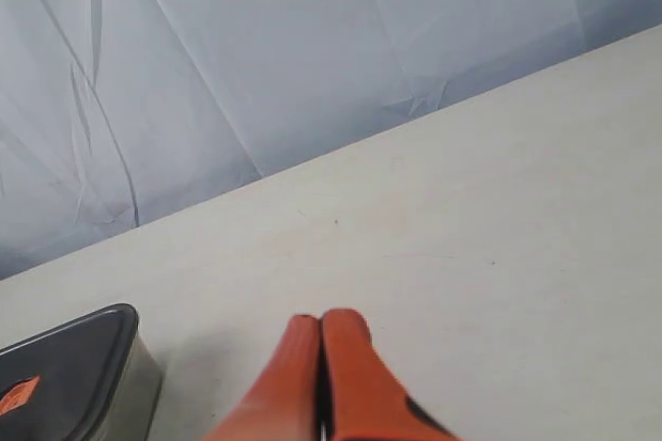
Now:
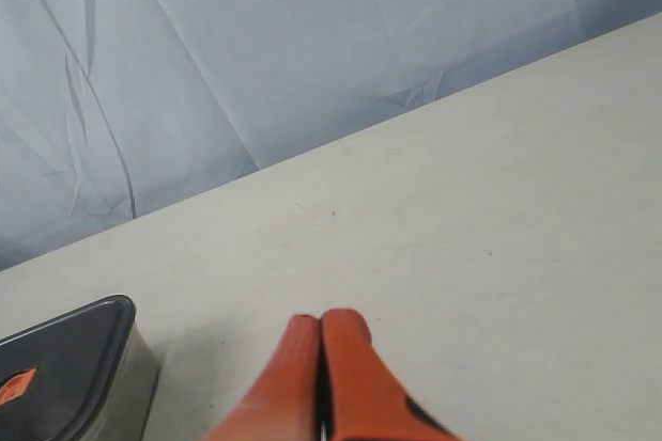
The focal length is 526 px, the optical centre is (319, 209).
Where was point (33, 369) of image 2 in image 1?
[36, 378]
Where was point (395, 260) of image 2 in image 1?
[398, 269]
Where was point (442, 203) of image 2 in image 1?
[445, 212]
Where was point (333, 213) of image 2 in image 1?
[336, 221]
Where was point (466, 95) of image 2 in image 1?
[469, 105]
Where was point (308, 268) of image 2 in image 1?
[311, 277]
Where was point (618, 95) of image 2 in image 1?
[621, 105]
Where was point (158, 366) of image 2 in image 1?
[161, 376]
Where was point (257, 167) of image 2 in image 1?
[260, 175]
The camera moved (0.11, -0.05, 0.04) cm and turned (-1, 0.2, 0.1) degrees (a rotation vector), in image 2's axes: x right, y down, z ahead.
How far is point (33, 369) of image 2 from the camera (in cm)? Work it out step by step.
Same point in image 1: (36, 378)
Lens distortion: small
Corrected for the turn = (36, 378) rotated by (1, -0.2, -0.1) degrees = (35, 369)
Parallax in x = 35 - 33 = 2 px, too small to triangulate
Estimated depth ≈ 38.4 cm
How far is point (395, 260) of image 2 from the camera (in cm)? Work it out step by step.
Same point in image 1: (398, 269)
Lens distortion: small
Corrected for the turn = (398, 269) rotated by (1, -0.2, -0.1) degrees = (396, 260)
Parallax in x = 396 - 395 = 1 px, too small to triangulate
Estimated depth ≈ 43.1 cm
